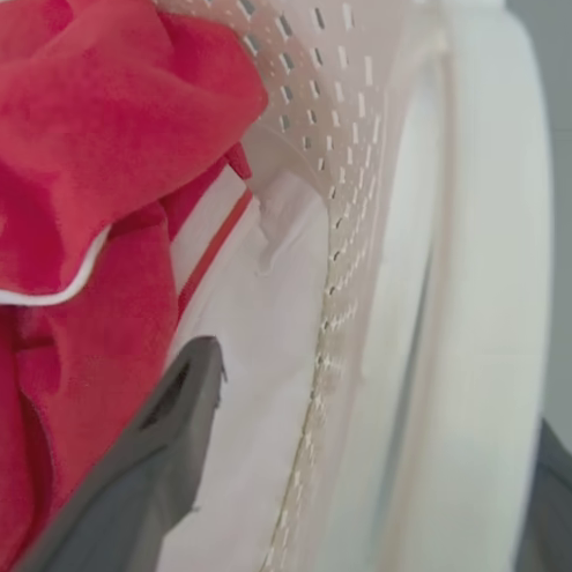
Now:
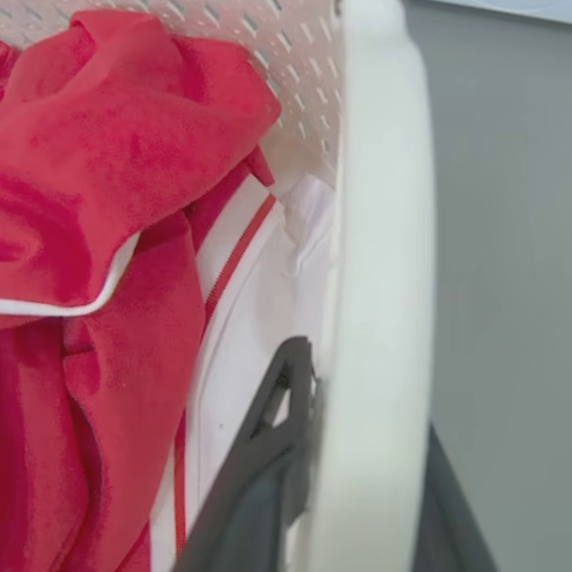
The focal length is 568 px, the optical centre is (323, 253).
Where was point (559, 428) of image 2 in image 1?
out of view
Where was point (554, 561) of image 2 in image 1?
out of view
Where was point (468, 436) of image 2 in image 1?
out of view
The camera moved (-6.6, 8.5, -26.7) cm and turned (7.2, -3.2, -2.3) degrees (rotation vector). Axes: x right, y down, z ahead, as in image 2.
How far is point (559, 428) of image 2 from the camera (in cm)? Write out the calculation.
In image 1: out of view, so can't triangulate
Depth ≈ 42.1 cm
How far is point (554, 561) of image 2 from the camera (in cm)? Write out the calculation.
In image 1: out of view, so can't triangulate
Depth ≈ 40.6 cm
